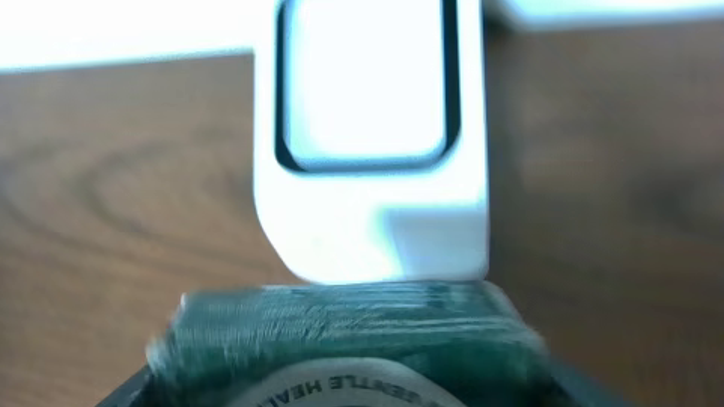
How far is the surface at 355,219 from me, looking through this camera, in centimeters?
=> Roughly 17.7 cm.
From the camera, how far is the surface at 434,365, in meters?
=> Around 0.071 m.
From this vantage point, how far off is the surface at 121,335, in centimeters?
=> Close to 24.7 cm.
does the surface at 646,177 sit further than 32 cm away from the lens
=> nope
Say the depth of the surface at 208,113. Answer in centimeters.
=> That's 30.0 cm.
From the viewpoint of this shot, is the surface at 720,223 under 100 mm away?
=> nope
